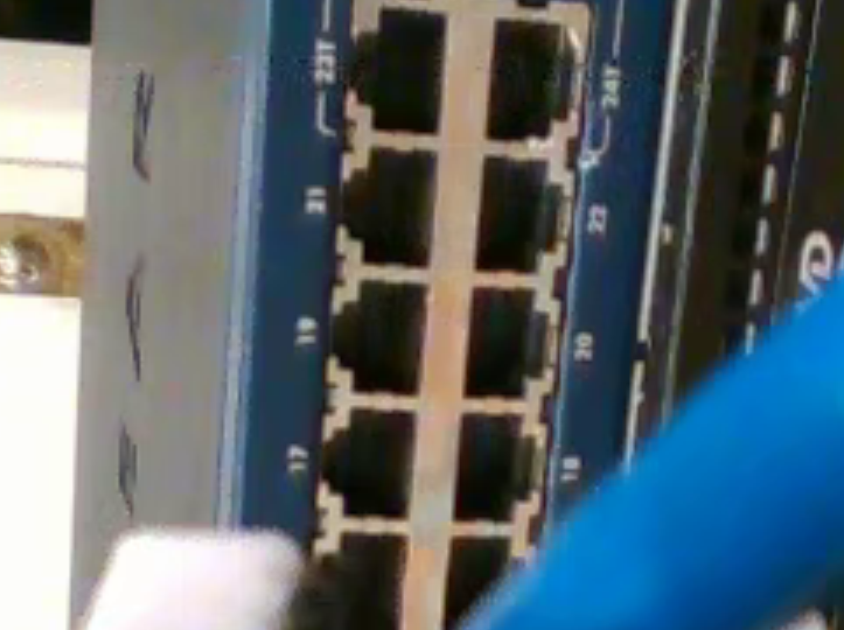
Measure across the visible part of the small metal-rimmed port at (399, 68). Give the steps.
Actual size ≈ 1.3 cm
Opposite edges: (399, 8), (399, 131)
Apparent size = 131 - 8 = 123 px
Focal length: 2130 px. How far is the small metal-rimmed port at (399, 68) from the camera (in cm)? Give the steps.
Distance = focal length × actual size / apparent size = 2130 × 1.3 / 123 = 22.5 cm
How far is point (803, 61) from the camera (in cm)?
22.8
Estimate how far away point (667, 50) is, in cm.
23.5
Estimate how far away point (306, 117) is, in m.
0.23
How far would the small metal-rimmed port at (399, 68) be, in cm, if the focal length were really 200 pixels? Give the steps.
Distance = focal length × actual size / apparent size = 200 × 1.3 / 123 = 2.1 cm
